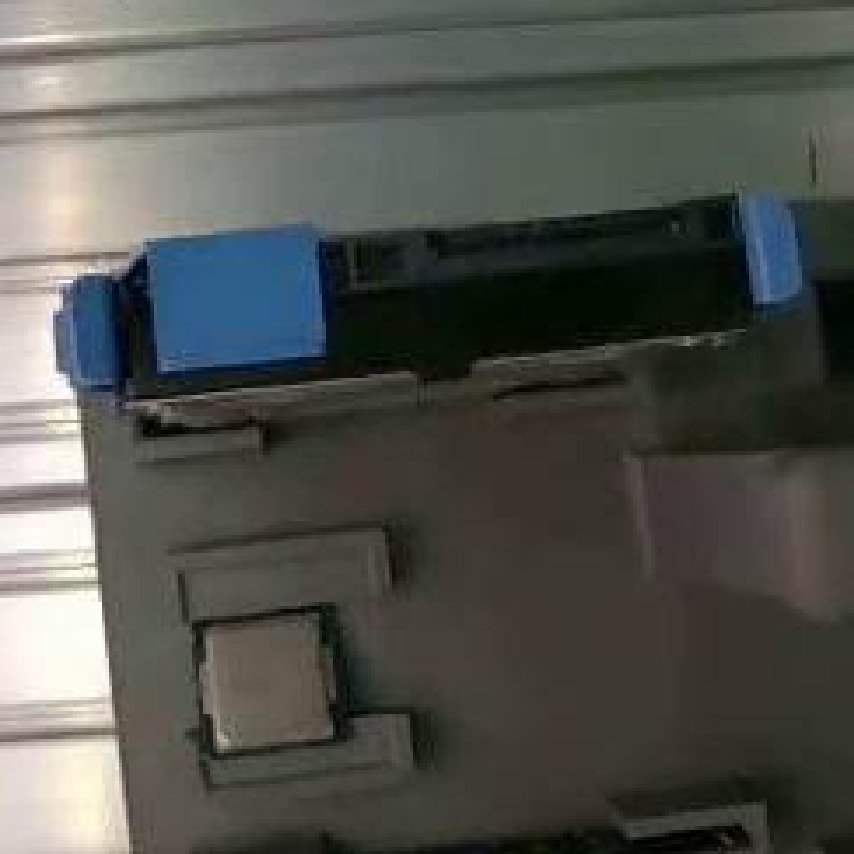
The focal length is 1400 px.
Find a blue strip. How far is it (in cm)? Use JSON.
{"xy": [764, 222], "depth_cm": 21.2}
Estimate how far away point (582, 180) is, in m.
0.379
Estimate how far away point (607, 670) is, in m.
0.365
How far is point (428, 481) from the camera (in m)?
0.365
